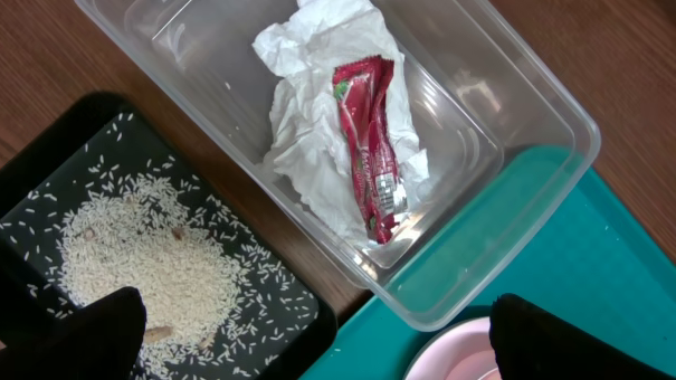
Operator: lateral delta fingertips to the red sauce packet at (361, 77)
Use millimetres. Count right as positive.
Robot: 31
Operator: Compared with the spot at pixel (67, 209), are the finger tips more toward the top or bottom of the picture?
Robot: bottom
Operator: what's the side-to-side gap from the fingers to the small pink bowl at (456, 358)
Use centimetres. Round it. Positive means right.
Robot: 13
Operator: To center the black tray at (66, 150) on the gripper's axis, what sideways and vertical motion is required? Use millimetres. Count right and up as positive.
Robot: -210, -37
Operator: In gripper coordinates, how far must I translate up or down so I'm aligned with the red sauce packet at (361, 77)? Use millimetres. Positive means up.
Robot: 21
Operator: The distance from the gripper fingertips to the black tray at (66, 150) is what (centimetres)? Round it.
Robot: 30
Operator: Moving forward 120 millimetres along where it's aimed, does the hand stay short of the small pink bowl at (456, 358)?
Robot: yes
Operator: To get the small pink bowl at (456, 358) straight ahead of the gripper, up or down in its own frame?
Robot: down
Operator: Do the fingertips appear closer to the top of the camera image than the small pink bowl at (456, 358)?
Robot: yes
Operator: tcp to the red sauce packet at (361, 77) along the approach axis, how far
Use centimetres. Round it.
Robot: 21
